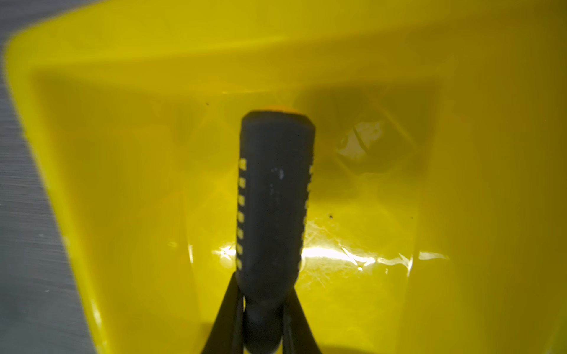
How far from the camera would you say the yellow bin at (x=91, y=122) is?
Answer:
Approximately 8.9cm.
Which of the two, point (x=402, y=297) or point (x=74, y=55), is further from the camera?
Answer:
Point (x=402, y=297).
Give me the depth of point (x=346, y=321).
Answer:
Approximately 14.8cm.
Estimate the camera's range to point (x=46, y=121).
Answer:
Approximately 7.6cm.
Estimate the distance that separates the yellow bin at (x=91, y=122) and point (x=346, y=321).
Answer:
Approximately 19.3cm.
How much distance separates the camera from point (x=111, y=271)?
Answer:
Approximately 10.1cm.
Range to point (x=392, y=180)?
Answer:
Approximately 11.6cm.
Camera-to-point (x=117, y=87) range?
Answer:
Approximately 9.7cm.
